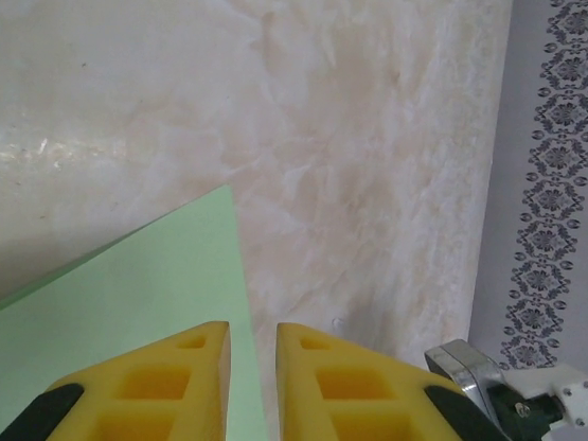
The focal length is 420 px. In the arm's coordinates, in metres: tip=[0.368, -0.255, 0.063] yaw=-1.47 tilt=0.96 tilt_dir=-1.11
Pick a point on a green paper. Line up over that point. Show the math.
Green paper: pixel (171, 277)
Going straight down, the gripper lands at: (125, 291)
Offset right in the picture ~ 0.017 m
Offset up in the picture ~ -0.001 m
Picture right, in the arm's axes = (cos(yaw), sin(yaw)) = (cos(-1.47), sin(-1.47)) = (0.101, -0.995)
Picture up, in the arm's axes = (-sin(yaw), cos(yaw)) = (0.995, 0.101)
Move = offset right * picture right + offset up * picture up = 0.017 * (0.101, -0.995) + (-0.001) * (0.995, 0.101) = (0.001, -0.017) m
Goal = tip + move = (0.368, -0.255) + (0.001, -0.017) = (0.369, -0.272) m
Distance to move = sqrt(0.001**2 + (-0.017)**2) = 0.017 m
Lined up before the move (within 0.02 m)? 0.017 < 0.02, so yes
